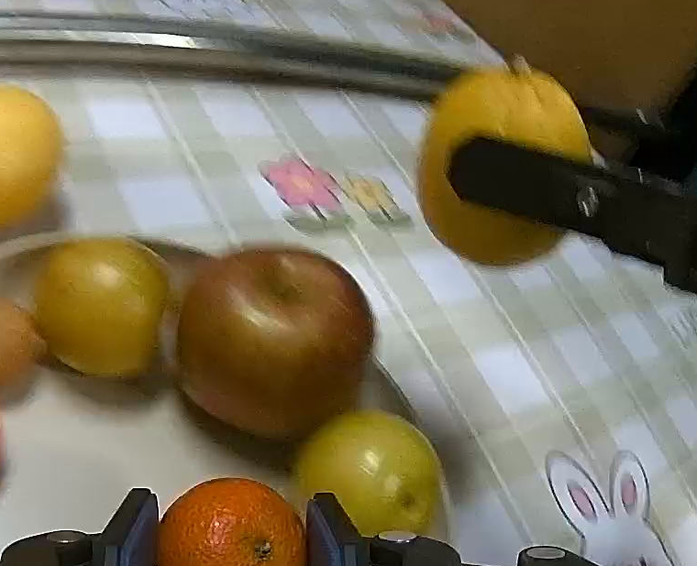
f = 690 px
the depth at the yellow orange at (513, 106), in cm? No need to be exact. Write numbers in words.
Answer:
Eighteen centimetres
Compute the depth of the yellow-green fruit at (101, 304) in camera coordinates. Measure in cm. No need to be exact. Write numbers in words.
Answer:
Nineteen centimetres
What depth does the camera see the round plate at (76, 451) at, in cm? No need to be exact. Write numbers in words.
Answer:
Twenty centimetres
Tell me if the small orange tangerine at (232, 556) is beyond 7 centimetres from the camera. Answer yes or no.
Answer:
Yes
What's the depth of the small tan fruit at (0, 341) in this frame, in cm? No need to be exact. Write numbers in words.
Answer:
Nineteen centimetres
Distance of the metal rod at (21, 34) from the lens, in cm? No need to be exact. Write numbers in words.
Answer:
Thirty centimetres
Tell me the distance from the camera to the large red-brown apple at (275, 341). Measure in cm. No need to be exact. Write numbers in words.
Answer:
Twenty centimetres
